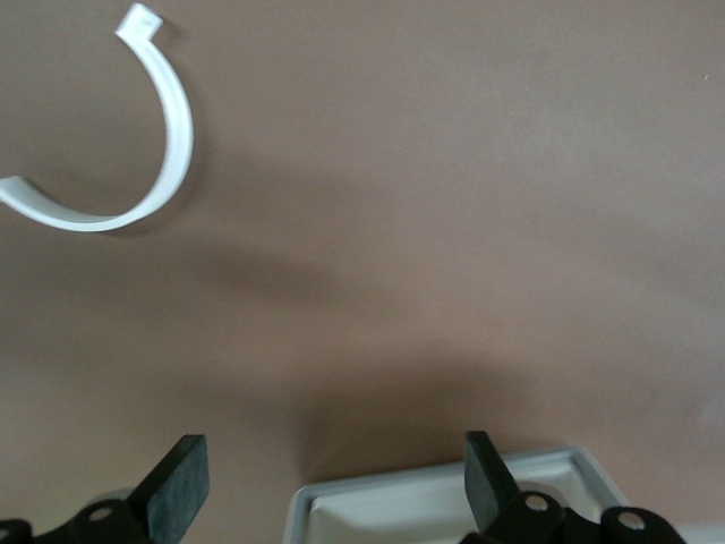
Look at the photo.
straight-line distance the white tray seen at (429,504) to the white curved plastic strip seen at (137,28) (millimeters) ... 459
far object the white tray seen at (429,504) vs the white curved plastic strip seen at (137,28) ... white tray
